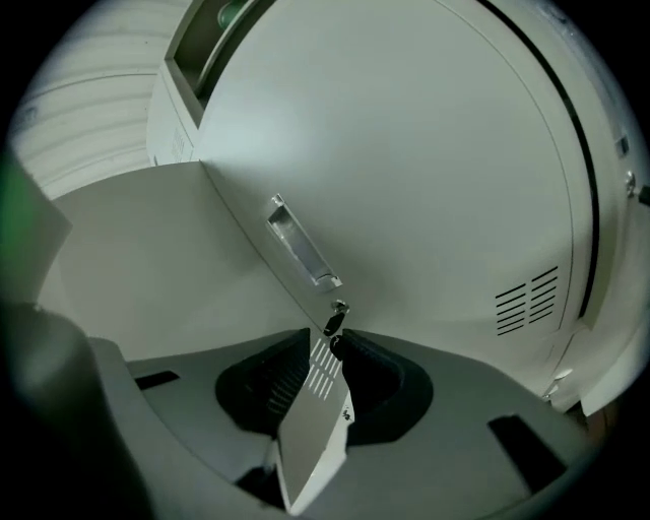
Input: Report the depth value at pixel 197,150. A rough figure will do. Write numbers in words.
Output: fifteen centimetres
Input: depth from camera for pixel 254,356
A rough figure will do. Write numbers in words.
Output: six centimetres
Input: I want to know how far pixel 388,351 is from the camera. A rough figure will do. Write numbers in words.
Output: seven centimetres
